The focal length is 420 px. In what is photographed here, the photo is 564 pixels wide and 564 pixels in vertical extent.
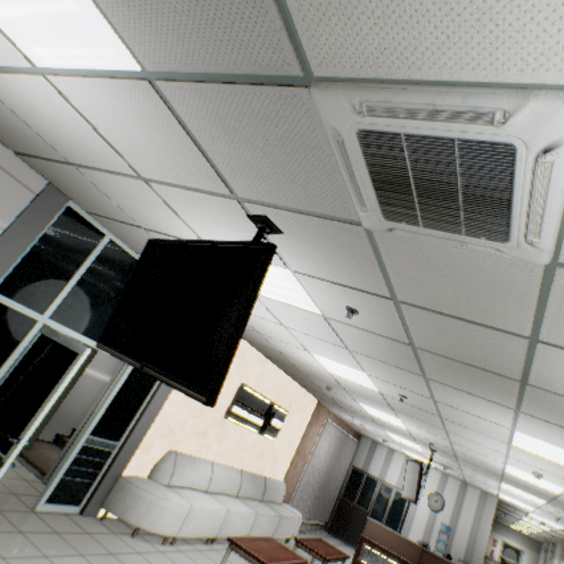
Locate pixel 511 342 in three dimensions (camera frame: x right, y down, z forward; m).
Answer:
(1.66, 0.43, 2.90)

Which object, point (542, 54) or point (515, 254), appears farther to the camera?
point (515, 254)

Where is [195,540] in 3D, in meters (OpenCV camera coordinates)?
(-1.39, 4.34, 7.87)

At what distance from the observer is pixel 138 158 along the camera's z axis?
3.21 metres

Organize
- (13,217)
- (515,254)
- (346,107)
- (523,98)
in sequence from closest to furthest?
(523,98)
(346,107)
(515,254)
(13,217)

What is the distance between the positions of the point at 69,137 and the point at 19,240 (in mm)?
1957

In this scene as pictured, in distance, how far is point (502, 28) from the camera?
109 cm

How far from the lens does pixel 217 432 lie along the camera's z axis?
8827 millimetres

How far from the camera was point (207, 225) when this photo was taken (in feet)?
12.4

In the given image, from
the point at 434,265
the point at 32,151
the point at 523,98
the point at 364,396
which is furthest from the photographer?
the point at 364,396

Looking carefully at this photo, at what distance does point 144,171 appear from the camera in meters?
3.38

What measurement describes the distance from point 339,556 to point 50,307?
7.49 m

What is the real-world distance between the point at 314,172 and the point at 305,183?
0.15 metres

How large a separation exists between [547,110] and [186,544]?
8174 mm

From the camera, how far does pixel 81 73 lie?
2546 mm

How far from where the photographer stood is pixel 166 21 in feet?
5.84

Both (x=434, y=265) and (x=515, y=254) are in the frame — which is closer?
(x=515, y=254)

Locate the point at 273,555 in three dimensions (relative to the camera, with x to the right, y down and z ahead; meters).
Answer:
(-0.07, 4.09, 6.86)

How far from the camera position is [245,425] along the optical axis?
31.0 ft

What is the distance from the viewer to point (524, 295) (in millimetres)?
2275

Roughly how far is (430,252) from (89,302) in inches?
191

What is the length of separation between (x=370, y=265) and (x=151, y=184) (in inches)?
75.3

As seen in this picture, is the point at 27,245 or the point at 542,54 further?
the point at 27,245
